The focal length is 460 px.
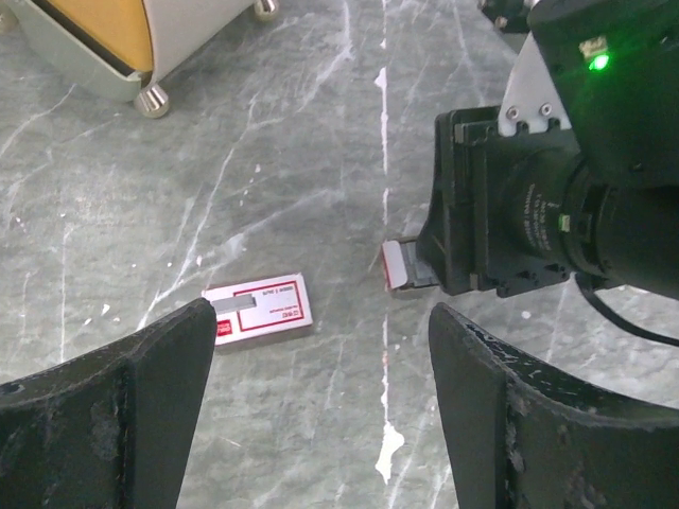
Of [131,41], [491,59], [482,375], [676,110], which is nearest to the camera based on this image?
[482,375]

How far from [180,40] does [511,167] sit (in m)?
0.190

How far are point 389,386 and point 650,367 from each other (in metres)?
0.228

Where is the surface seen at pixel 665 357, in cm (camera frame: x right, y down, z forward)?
(27.4, 8.7, 38.1)

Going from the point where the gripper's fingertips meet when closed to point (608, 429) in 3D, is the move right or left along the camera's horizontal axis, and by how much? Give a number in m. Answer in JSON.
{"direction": "right", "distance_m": 0.037}

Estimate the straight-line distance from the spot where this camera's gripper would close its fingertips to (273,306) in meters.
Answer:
0.164

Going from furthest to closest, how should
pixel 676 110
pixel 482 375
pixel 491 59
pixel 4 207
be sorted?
pixel 491 59
pixel 4 207
pixel 676 110
pixel 482 375

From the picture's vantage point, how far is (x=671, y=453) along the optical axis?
0.046 m

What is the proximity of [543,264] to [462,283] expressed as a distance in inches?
1.74

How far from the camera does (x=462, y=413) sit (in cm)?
11.0

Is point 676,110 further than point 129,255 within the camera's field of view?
No

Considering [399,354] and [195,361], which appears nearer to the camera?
[195,361]

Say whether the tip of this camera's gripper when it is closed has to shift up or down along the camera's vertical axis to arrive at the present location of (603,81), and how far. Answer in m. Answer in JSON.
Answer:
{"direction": "up", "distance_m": 0.067}

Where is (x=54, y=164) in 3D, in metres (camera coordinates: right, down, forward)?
(-0.199, -0.063, 0.317)

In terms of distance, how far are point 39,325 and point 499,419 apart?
0.301 meters

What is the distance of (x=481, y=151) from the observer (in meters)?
0.223

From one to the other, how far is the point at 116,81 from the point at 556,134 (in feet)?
0.776

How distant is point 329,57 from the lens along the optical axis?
0.387 m

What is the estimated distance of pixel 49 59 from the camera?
1.004 feet

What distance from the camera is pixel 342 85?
1.255 feet

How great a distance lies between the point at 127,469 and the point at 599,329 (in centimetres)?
38.5

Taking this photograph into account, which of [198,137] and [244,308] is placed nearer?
[244,308]

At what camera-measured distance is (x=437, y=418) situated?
1.074 feet

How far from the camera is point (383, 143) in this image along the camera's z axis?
0.377 m

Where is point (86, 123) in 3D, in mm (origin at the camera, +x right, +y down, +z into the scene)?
(-183, -95, 329)

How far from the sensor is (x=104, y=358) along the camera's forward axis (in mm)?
94

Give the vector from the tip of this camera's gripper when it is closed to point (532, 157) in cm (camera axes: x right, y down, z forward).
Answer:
(10.0, -6.6, 7.3)
